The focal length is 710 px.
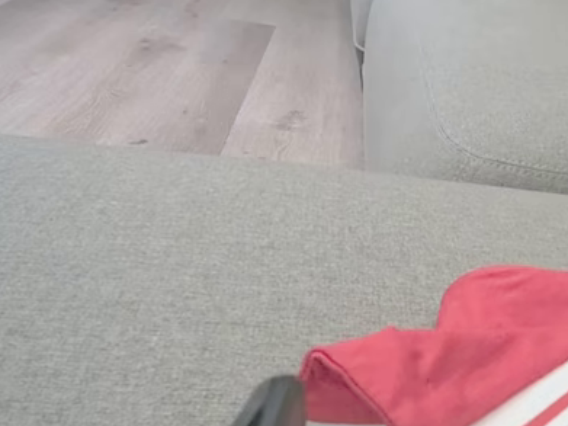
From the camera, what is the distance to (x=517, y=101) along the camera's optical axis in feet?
2.237

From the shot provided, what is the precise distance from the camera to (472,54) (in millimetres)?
823

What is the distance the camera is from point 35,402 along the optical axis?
0.235 m

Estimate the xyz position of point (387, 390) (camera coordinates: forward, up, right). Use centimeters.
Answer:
(17.4, -4.4, 2.5)

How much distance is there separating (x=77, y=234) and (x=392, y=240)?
0.139 m

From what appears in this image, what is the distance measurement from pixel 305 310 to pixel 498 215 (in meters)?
0.154

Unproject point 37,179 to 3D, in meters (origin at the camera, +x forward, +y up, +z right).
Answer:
(0.395, 0.014, -0.120)

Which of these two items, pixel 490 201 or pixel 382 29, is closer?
pixel 490 201

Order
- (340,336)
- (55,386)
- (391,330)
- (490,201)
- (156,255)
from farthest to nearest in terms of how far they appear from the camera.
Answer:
1. (490,201)
2. (156,255)
3. (340,336)
4. (55,386)
5. (391,330)

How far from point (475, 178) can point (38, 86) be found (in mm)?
1270

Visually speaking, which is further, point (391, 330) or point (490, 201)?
point (490, 201)

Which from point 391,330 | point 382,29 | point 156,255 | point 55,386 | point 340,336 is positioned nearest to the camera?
point 391,330

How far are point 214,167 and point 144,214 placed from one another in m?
0.080

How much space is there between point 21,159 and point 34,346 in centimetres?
18.7

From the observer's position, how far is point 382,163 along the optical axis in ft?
2.600

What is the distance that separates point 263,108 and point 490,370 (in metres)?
1.523

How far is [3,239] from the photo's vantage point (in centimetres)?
32.9

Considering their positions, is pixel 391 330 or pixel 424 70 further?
pixel 424 70

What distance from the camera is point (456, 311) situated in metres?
0.250

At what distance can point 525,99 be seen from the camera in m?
0.681

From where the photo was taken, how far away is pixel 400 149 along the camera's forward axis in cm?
74.6

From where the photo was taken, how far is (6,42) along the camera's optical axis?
75.94 inches

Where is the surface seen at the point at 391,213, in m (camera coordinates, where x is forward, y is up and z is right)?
(0.375, 0.000, 0.056)
